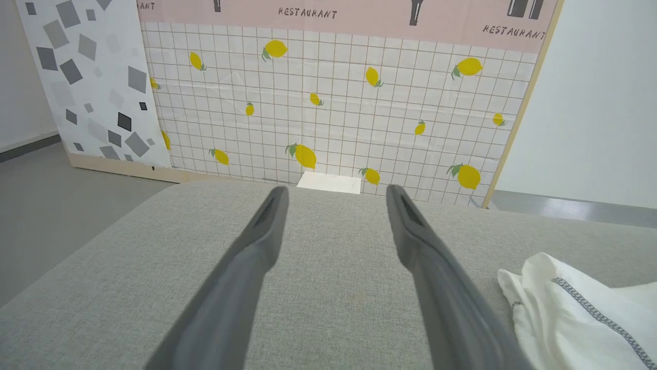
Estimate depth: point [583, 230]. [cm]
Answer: 37.3 cm
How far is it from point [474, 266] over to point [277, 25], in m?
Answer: 0.821 m
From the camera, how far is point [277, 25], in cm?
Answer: 77.9 cm
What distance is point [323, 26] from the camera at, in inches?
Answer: 30.1 in
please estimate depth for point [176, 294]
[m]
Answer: 0.235 m
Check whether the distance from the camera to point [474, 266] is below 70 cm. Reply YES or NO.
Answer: YES
